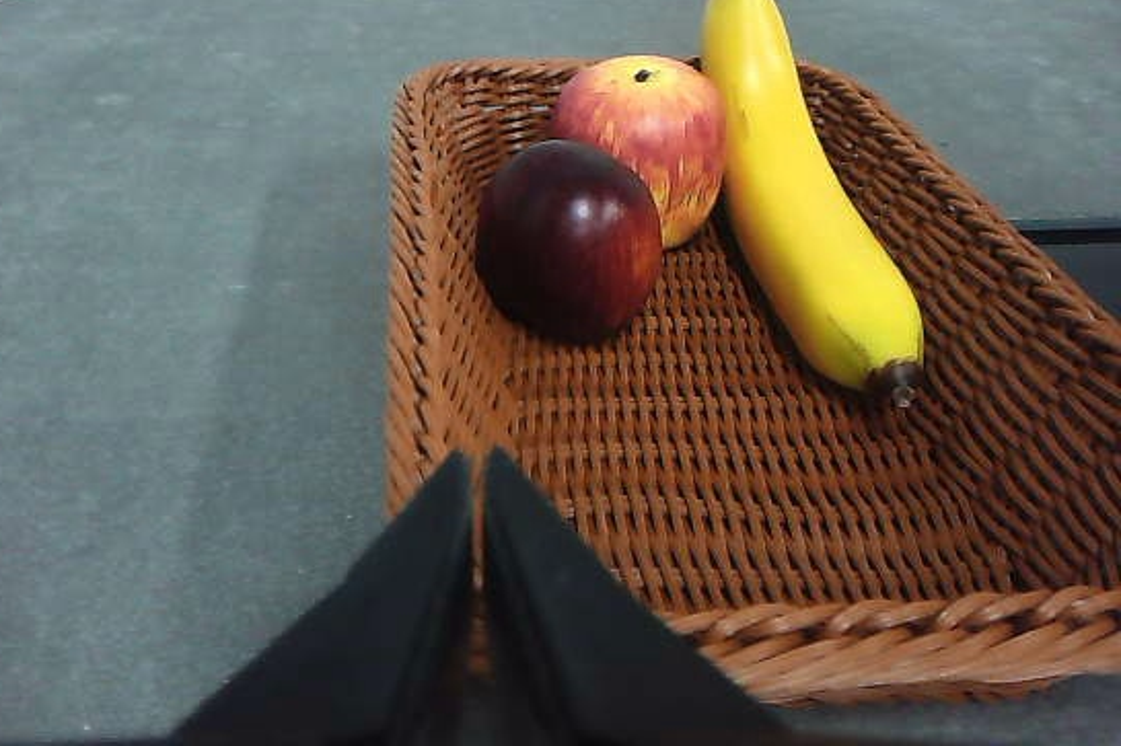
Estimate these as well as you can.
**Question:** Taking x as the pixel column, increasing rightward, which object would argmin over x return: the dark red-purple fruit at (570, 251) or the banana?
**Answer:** the dark red-purple fruit

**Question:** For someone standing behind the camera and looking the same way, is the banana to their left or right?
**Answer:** right

